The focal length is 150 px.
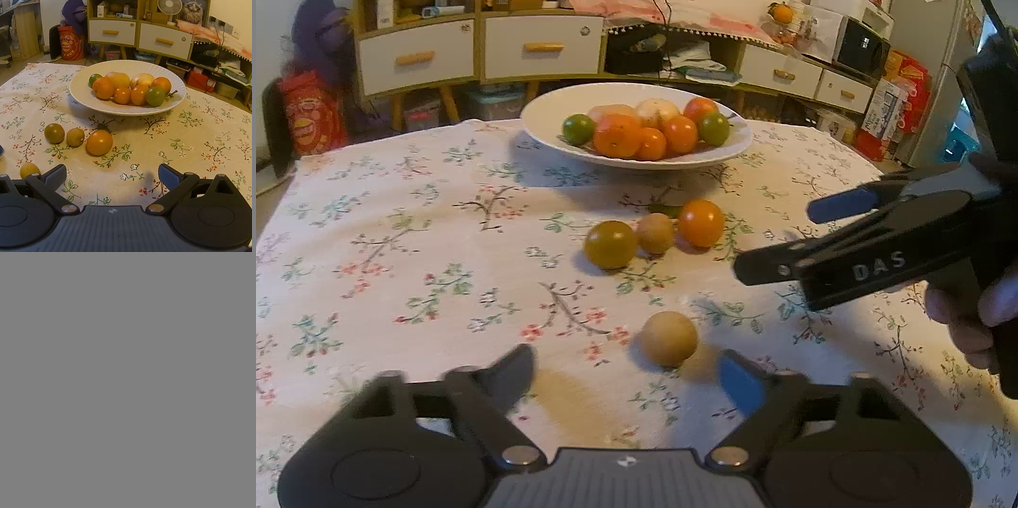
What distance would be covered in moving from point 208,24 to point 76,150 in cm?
131.3

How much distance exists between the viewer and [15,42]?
3.690 ft

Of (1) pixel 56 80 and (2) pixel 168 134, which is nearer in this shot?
(2) pixel 168 134

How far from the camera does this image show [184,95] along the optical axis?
0.224 meters

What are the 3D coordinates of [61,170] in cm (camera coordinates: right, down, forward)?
(-5.4, 3.7, 11.1)

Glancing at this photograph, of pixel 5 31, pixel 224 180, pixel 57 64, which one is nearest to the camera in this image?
pixel 224 180

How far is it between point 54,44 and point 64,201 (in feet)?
4.645

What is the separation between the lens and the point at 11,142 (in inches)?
7.32

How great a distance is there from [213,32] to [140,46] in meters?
0.560

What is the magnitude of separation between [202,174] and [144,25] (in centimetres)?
98.6

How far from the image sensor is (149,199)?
0.151m

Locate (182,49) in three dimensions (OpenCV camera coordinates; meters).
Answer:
(0.398, -0.525, 0.866)

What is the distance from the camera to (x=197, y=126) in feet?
0.804

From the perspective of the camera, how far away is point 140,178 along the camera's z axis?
16.8cm

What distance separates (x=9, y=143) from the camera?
0.184m

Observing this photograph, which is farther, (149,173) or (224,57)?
(224,57)

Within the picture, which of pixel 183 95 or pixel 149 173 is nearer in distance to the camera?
pixel 149 173

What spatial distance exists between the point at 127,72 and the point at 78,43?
1.086m

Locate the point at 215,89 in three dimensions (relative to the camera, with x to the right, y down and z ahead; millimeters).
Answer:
(725, -297, 1005)

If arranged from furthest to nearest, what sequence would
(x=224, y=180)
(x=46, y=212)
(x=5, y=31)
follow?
(x=5, y=31) > (x=224, y=180) > (x=46, y=212)

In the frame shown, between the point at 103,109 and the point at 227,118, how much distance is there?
272 millimetres

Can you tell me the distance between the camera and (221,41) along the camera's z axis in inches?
28.63

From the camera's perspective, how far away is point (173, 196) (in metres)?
0.064
